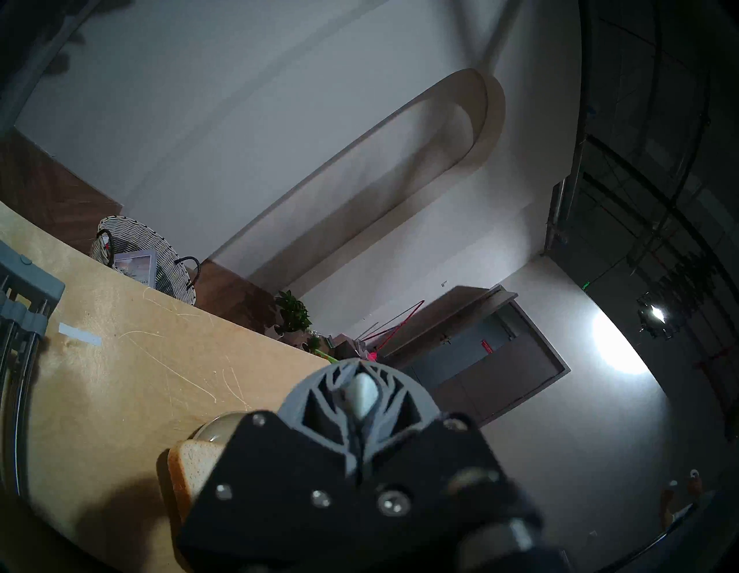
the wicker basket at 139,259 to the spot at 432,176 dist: 1.96 m.
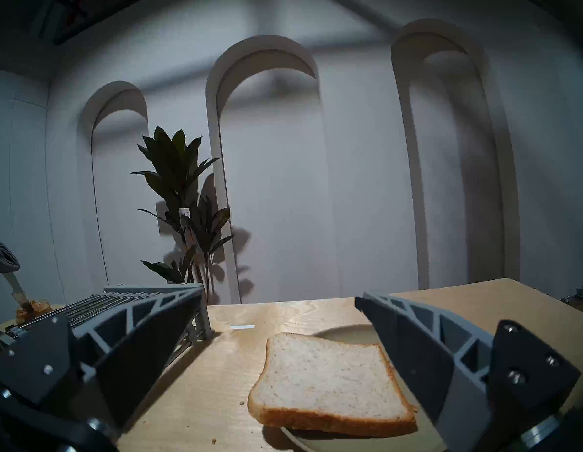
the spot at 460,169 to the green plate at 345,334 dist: 1.86 m.
